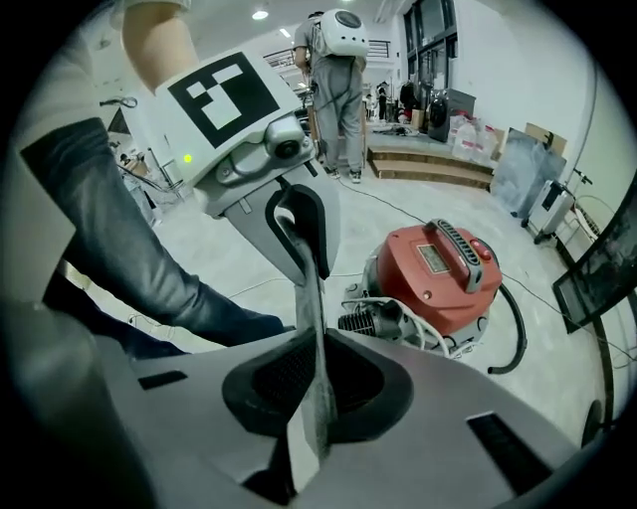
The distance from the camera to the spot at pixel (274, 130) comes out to 0.07 m.
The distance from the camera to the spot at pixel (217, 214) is 0.10 m.
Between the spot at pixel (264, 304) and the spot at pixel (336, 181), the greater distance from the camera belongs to the spot at pixel (336, 181).
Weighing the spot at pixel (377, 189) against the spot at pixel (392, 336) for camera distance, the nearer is the spot at pixel (392, 336).
